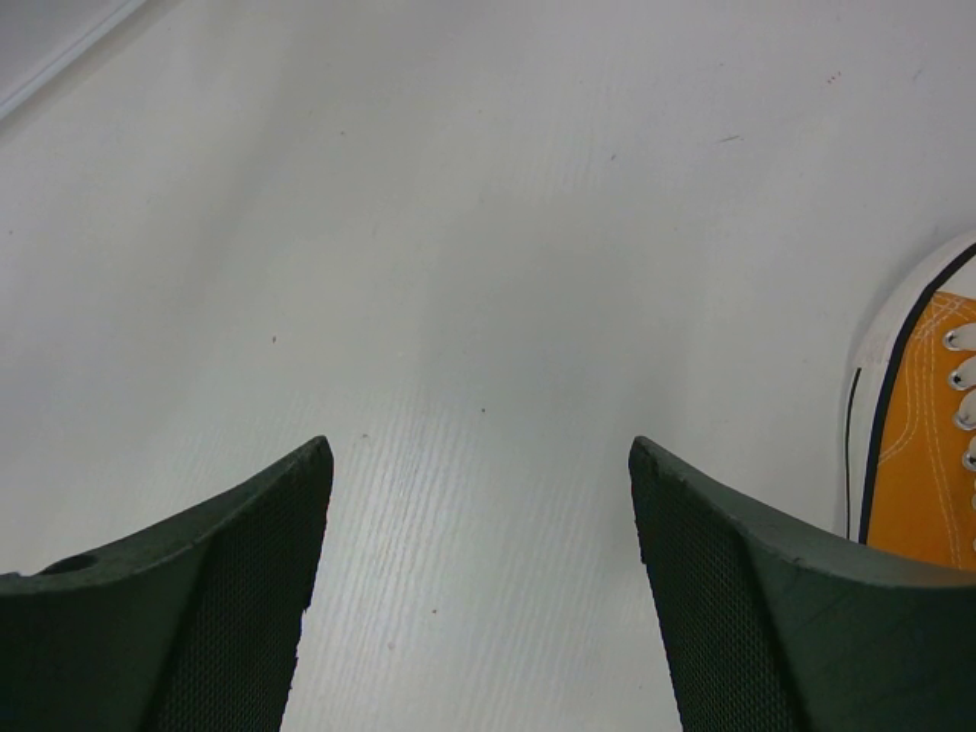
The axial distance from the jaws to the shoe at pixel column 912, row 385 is 7.5 cm.
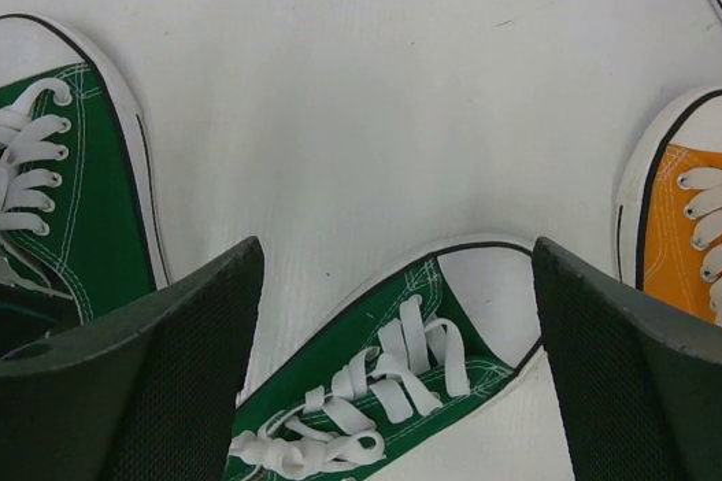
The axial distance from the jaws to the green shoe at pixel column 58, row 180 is 11.0 cm.
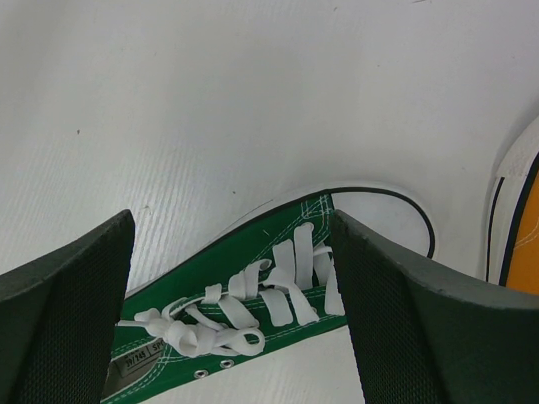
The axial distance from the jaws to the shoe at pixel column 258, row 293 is 0.7 cm.
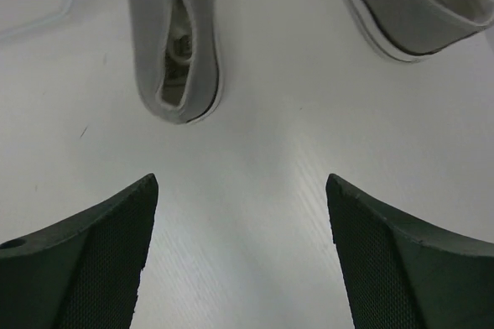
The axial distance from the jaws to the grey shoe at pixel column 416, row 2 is 12.5 cm.
